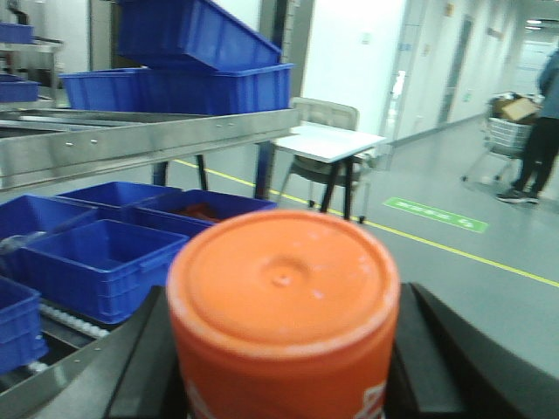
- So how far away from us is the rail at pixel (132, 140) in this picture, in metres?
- roughly 0.943 m
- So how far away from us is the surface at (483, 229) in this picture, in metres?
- roughly 4.747 m
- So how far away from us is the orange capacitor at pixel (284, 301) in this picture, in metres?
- roughly 0.078 m
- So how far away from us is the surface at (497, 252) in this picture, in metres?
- roughly 4.189 m
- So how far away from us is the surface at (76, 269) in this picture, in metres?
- roughly 1.176 m
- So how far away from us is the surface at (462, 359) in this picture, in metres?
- roughly 0.079 m
